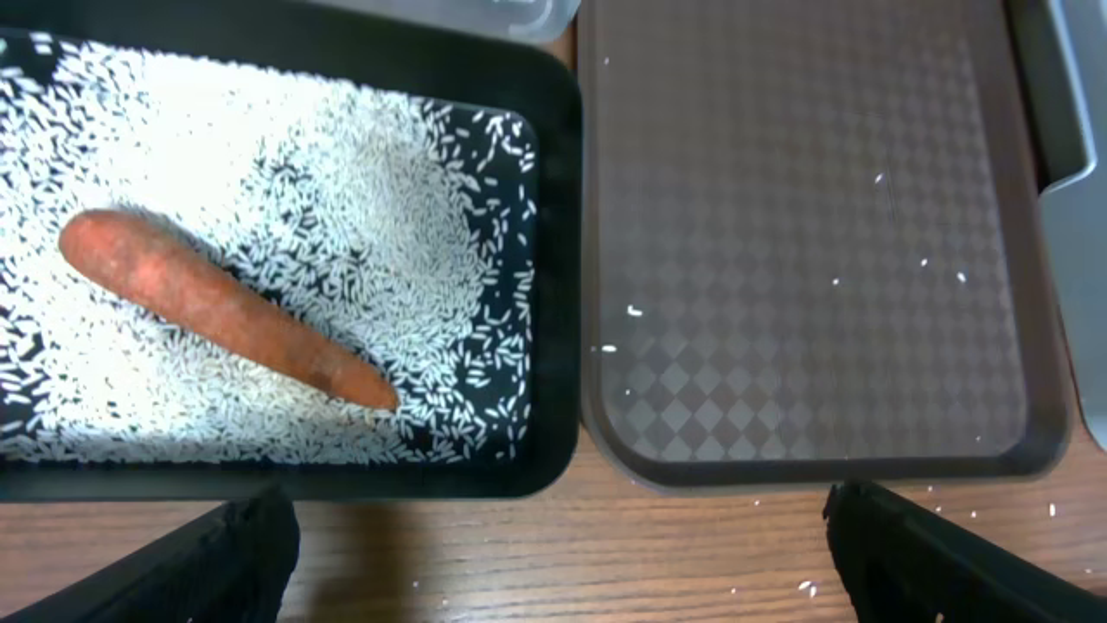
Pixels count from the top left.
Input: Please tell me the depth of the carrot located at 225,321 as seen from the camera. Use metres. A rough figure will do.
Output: 0.20 m.
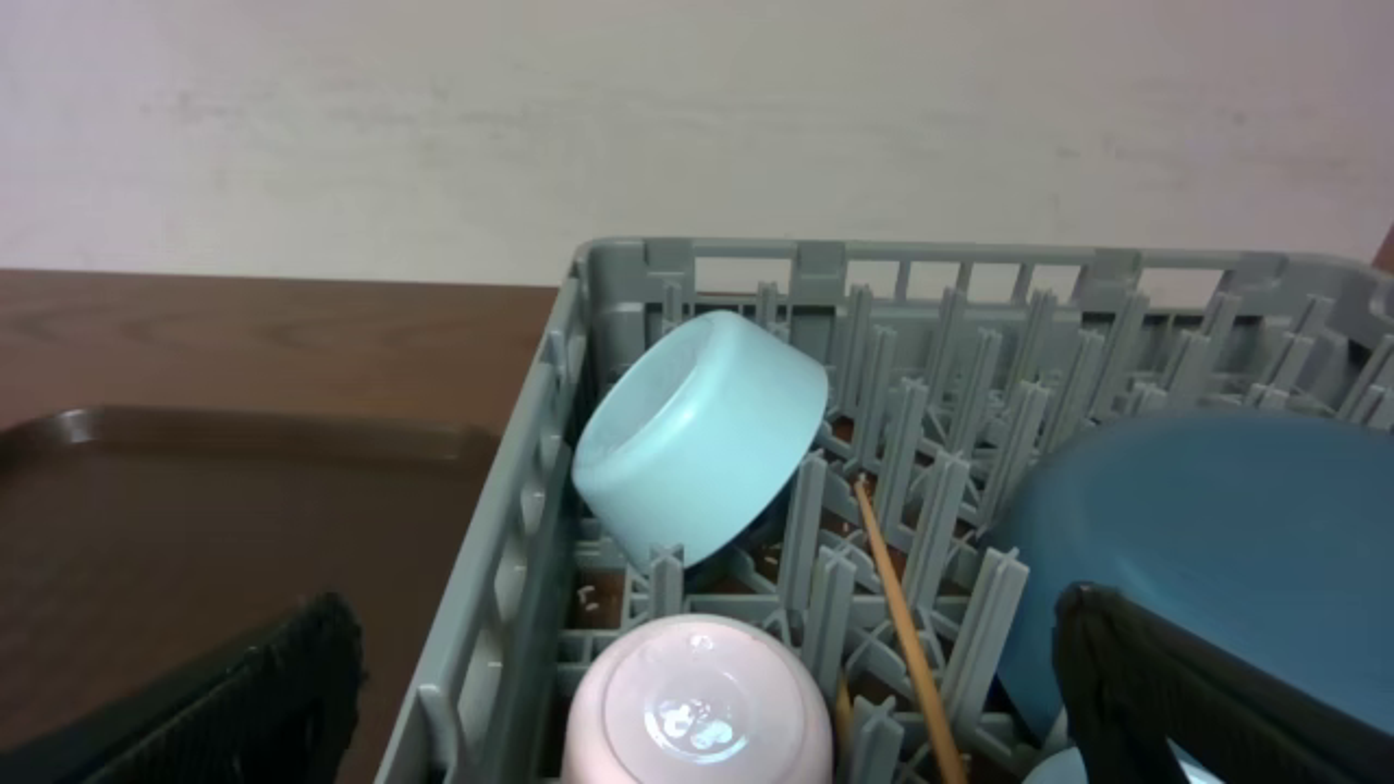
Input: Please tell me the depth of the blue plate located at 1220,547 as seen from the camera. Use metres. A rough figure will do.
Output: 0.22 m.
